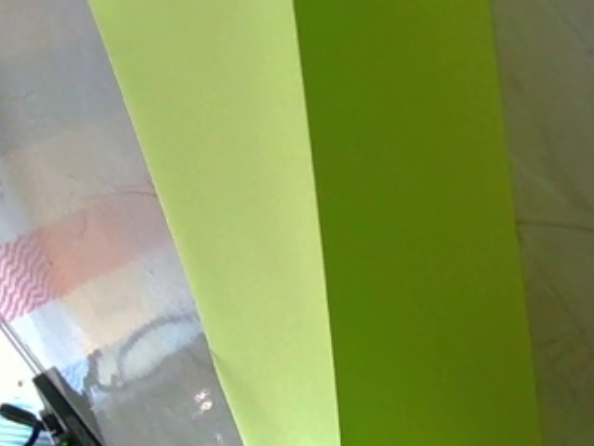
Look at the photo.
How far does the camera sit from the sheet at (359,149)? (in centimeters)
approx. 7 cm
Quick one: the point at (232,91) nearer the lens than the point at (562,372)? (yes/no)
no
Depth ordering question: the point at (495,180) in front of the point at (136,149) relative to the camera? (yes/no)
yes
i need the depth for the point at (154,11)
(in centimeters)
approx. 12 cm
